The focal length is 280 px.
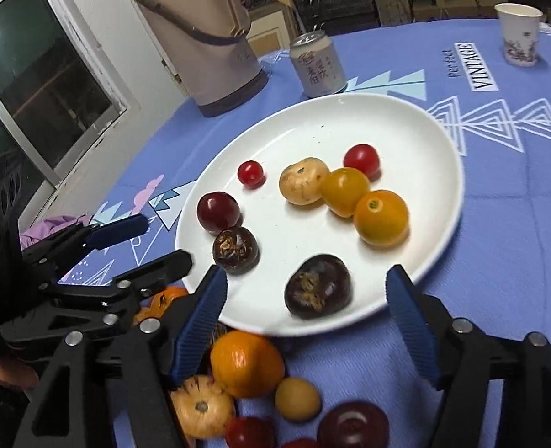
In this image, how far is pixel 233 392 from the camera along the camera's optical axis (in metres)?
0.149

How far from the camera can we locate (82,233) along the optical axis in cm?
19.0

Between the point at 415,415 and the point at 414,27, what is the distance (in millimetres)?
622

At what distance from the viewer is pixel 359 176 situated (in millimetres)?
196

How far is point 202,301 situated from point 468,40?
0.530 metres

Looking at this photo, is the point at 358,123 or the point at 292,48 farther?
the point at 292,48

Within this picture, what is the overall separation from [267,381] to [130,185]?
46.0 cm

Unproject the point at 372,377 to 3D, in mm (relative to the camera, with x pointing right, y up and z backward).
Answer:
(56, -96, -146)

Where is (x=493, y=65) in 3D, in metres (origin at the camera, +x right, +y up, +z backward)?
(0.297, 0.214, -0.252)

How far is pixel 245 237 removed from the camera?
0.226 m

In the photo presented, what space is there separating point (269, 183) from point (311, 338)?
0.542 feet

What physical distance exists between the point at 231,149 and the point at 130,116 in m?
1.285

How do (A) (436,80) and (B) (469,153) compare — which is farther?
(A) (436,80)

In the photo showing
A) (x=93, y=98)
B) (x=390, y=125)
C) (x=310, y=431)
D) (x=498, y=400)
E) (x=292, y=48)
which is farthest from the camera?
(x=93, y=98)

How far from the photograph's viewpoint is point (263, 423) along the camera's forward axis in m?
0.142

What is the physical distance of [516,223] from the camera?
14.9 cm

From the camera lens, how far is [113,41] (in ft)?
3.455

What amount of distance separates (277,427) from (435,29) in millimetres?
630

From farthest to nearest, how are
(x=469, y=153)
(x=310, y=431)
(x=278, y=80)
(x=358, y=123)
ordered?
(x=278, y=80) → (x=358, y=123) → (x=469, y=153) → (x=310, y=431)

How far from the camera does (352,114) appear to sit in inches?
10.94

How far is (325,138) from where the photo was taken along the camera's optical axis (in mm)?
292

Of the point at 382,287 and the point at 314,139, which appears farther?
the point at 314,139

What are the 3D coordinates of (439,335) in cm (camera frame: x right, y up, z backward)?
(4.3, -3.1, -6.2)
